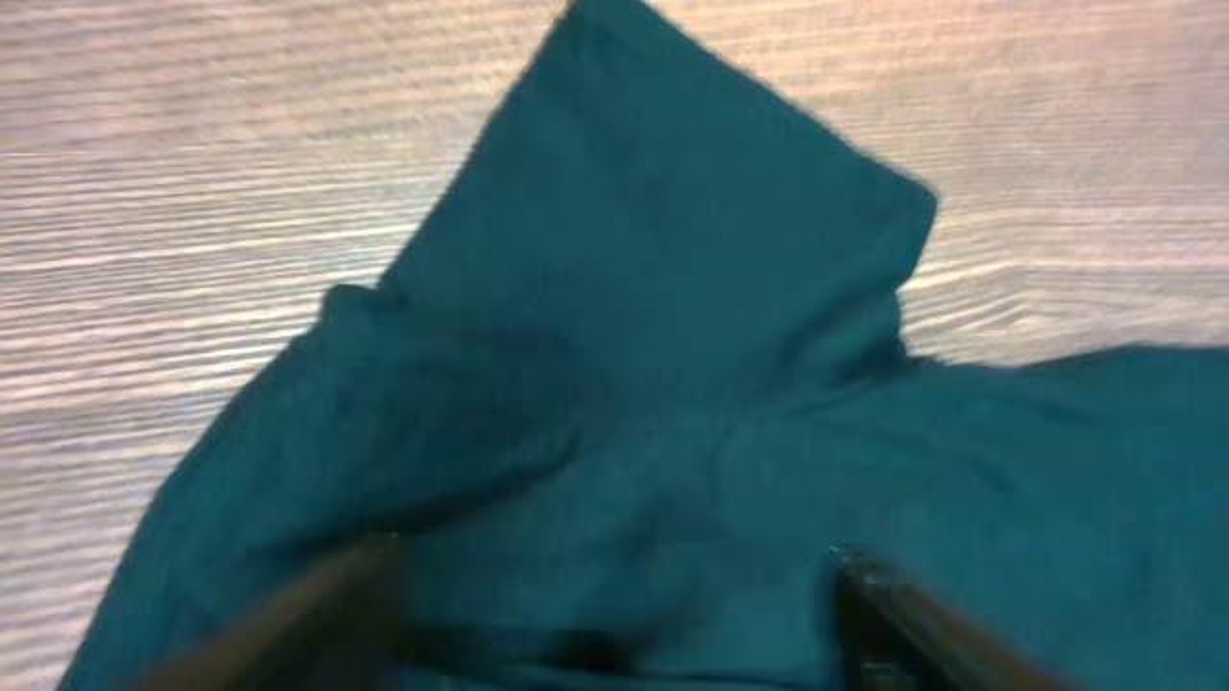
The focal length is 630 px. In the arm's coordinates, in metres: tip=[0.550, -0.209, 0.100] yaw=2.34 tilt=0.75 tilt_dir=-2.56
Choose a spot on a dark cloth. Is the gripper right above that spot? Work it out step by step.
Dark cloth: at (617, 402)
Going straight down, the gripper lands at: (557, 545)
Gap right in the image ≈ 0.017 m
Gap up in the image ≈ 0.043 m
Image right, in the arm's axes = (cos(yaw), sin(yaw)) = (cos(2.34), sin(2.34)) = (-0.696, 0.718)
Image up, in the arm's axes = (-sin(yaw), cos(yaw)) = (-0.718, -0.696)
Move = gap right × image right + gap up × image up = 0.017 × (-0.696, 0.718) + 0.043 × (-0.718, -0.696) = (-0.043, -0.018) m
New position = tip + move = (0.550, -0.209) + (-0.043, -0.018) = (0.507, -0.227) m
Distance to move = √((-0.043)² + (-0.018)²) = 0.047 m
Lined up (within 0.02 m)? 0.047 ≥ 0.02, so no
